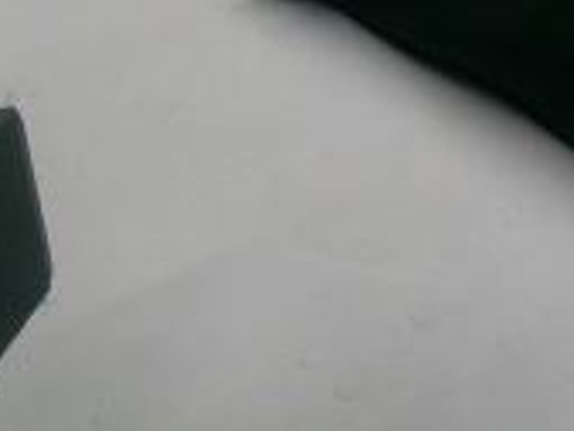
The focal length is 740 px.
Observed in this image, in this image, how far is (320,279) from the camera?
0.163 metres

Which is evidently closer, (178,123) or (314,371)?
(314,371)

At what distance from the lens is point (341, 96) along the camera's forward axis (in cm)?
20.8

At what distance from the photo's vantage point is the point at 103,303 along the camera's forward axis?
15.8 cm

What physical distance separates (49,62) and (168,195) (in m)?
0.069

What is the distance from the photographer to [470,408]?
141 mm

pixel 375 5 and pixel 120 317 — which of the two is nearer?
pixel 120 317

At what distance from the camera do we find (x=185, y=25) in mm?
233

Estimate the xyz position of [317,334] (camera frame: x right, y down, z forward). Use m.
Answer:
(0.007, 0.024, 0.153)

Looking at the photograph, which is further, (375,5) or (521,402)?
(375,5)

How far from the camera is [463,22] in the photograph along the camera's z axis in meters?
0.215

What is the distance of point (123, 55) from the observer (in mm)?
221

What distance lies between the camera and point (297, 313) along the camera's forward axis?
0.157m

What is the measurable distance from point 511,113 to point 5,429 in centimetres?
14.7

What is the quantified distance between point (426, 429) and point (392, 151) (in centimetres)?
7.9

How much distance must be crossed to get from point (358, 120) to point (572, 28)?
0.217 ft

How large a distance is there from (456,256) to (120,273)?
0.245 ft

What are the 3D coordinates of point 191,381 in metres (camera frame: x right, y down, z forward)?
(-0.018, 0.032, 0.146)

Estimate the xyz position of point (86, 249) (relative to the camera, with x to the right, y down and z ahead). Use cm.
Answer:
(-4.3, 0.7, 16.7)

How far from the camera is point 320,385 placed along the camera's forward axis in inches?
5.70

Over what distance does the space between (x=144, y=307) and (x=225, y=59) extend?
9.0 cm
